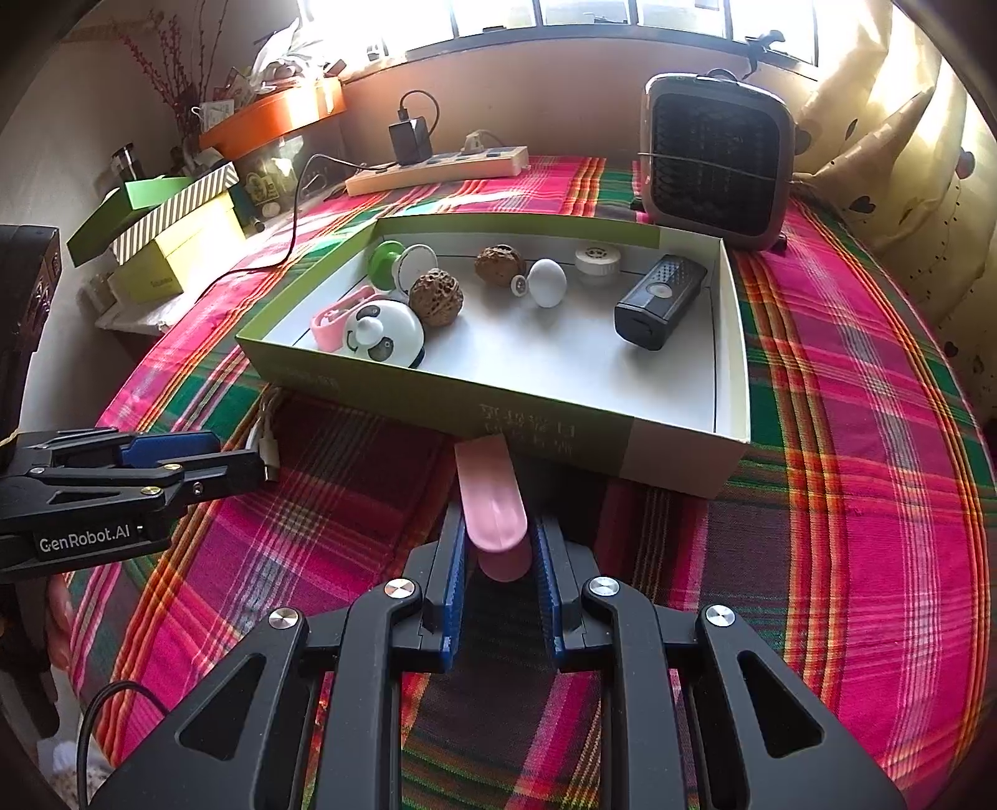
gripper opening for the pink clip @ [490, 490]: 1.7 cm.
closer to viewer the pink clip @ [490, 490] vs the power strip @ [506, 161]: The pink clip.
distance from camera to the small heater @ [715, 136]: 17.5 cm.
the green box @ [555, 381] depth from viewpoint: 16.7 cm.
